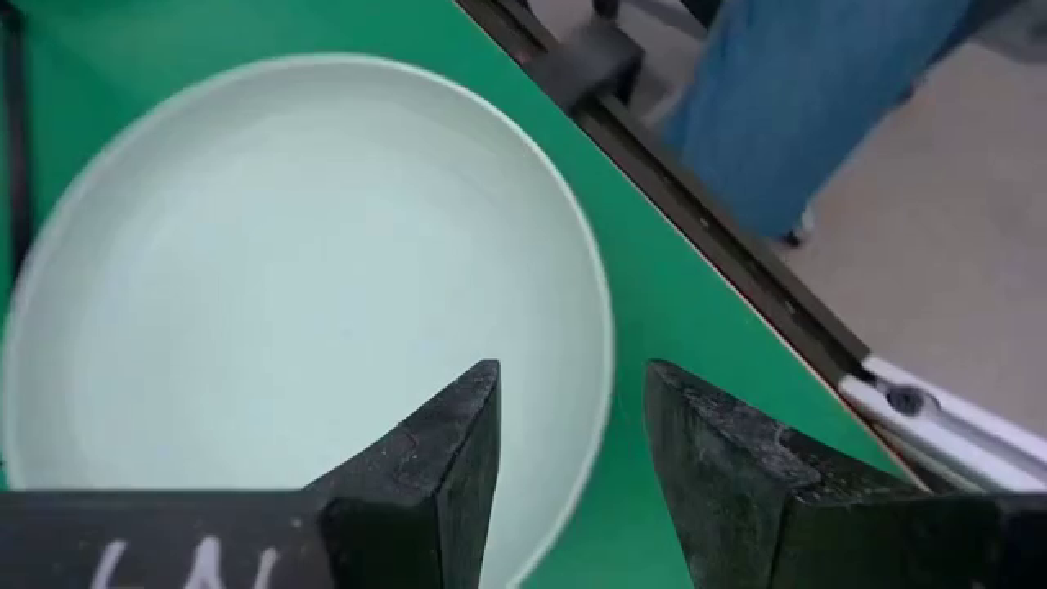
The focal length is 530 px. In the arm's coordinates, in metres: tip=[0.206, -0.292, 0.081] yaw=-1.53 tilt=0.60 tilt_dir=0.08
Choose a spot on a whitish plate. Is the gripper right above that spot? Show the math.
Whitish plate: pixel (314, 242)
Going straight down, the gripper lands at: (565, 408)
Offset right in the picture ≈ -0.096 m
Offset up in the picture ≈ 0.064 m
Picture right, in the arm's axes = (cos(yaw), sin(yaw)) = (cos(-1.53), sin(-1.53)) = (0.041, -0.999)
Picture up, in the arm's axes = (-sin(yaw), cos(yaw)) = (0.999, 0.041)
Move = offset right × picture right + offset up × picture up = -0.096 × (0.041, -0.999) + 0.064 × (0.999, 0.041) = (0.060, 0.099) m
Target = tip + move = (0.206, -0.292) + (0.060, 0.099) = (0.266, -0.193) m
Distance to move = √(0.060² + 0.099²) = 0.116 m
Lined up (within 0.02 m)? 0.116 ≥ 0.02, so no
